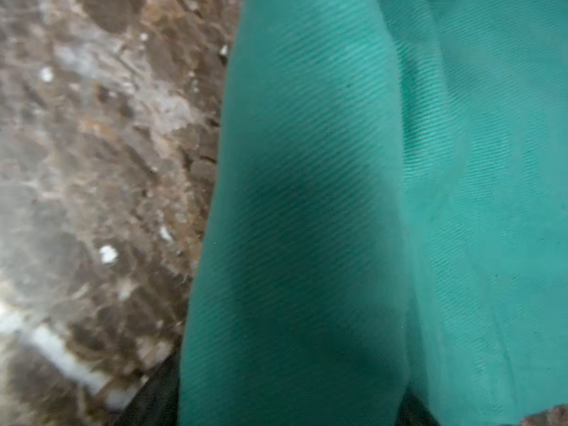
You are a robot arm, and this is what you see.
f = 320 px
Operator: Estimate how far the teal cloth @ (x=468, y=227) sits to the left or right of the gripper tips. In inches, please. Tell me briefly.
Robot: The off-center distance of the teal cloth @ (x=468, y=227) from the gripper centerline is 2.9in right.
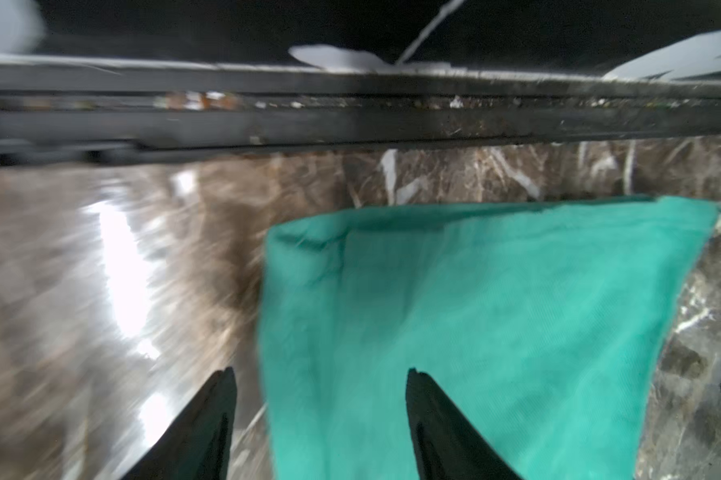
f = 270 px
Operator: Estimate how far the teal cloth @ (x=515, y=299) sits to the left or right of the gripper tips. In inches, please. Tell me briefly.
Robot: The off-center distance of the teal cloth @ (x=515, y=299) from the gripper centerline is 4.1in right.
